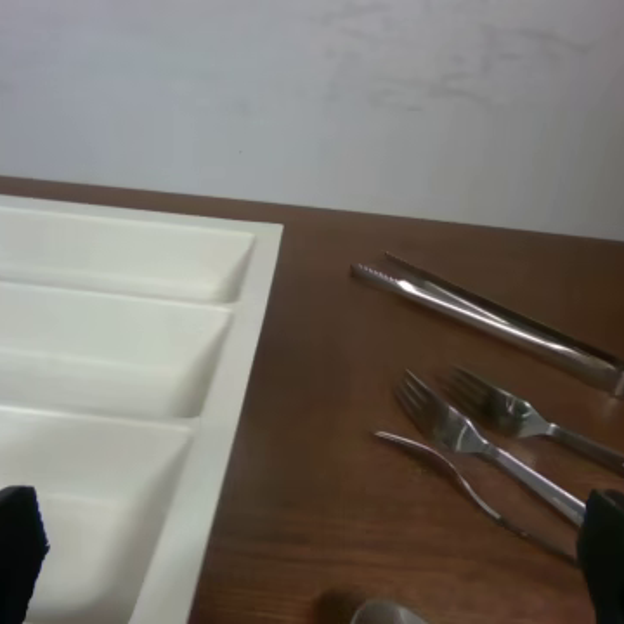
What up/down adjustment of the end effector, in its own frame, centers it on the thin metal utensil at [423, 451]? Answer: The gripper's vertical error to the thin metal utensil at [423, 451], expressed in its own frame, is 0.136 metres down.
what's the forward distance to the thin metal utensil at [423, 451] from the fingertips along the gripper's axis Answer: The fingertips would draw even with the thin metal utensil at [423, 451] after a forward move of 0.188 metres.
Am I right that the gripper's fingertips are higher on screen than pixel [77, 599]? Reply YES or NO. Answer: YES.
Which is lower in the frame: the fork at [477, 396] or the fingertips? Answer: In the frame, the fingertips appear lower than the fork at [477, 396].
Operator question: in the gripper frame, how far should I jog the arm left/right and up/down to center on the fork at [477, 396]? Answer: To line the gripper up with the fork at [477, 396] in its own frame, it should move 0.109 metres right and 0.129 metres down.
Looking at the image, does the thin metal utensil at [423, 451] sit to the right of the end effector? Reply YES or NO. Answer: YES
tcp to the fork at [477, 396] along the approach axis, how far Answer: The gripper's remaining advance to be level with the fork at [477, 396] is 0.234 metres.
